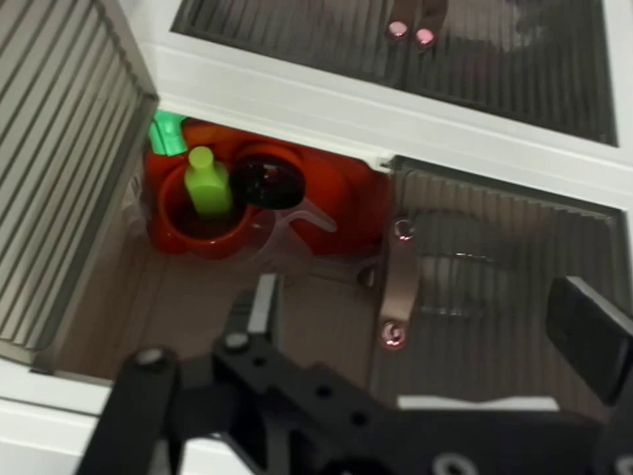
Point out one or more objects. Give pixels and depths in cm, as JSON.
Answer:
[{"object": "door", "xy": [18, 164], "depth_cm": 25.3}, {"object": "lime bottle", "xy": [207, 187], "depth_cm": 46.0}]

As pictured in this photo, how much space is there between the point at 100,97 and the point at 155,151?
114 millimetres

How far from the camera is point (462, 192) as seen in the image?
0.382 meters

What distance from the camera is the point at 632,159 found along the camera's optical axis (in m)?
0.417

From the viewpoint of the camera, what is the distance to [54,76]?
10.40 inches

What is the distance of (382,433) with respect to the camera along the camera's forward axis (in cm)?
8.0

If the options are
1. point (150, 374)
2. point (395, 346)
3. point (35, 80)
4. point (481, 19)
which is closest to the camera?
point (150, 374)

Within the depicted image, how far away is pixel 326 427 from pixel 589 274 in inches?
13.85

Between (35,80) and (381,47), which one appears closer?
(35,80)

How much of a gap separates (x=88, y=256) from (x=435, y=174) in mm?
258

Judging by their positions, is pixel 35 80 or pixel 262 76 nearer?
pixel 35 80

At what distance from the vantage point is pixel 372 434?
8.0cm

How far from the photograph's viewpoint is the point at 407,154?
38.3 centimetres

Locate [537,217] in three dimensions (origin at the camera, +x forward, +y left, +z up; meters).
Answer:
(0.382, -0.176, 0.016)

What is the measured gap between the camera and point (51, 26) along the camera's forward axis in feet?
0.831

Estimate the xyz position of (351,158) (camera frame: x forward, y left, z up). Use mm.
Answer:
(421, -30, 69)

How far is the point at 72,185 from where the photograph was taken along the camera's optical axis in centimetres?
30.3

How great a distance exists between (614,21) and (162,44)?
443 millimetres
